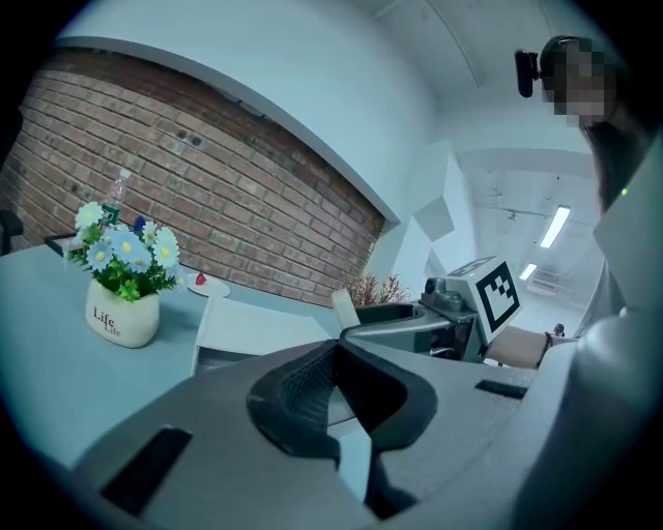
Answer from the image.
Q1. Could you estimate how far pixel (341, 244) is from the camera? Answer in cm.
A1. About 86.8 cm

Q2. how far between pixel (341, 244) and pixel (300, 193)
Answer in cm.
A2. About 35.1 cm

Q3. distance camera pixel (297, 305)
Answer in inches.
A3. About 27.6 in

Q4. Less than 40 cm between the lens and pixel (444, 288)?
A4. Yep

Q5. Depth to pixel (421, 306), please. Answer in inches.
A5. About 6.8 in

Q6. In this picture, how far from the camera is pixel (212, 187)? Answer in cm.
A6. About 46.6 cm

